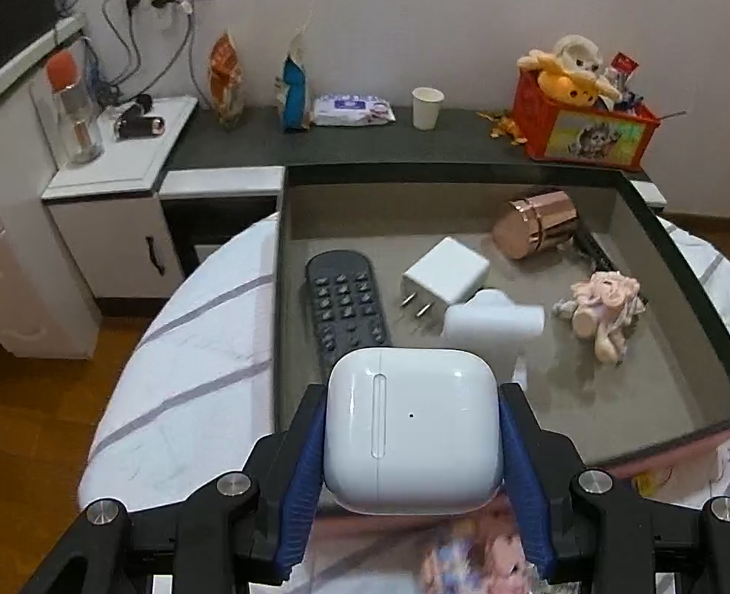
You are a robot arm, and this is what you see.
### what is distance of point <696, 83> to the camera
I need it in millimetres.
about 1028 mm

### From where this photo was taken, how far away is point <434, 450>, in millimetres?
about 98 mm

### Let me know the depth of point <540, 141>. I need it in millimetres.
about 967 mm

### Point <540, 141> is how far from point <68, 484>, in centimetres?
about 139.7 cm

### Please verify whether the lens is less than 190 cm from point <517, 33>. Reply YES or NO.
YES

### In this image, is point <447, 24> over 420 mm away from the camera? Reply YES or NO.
YES

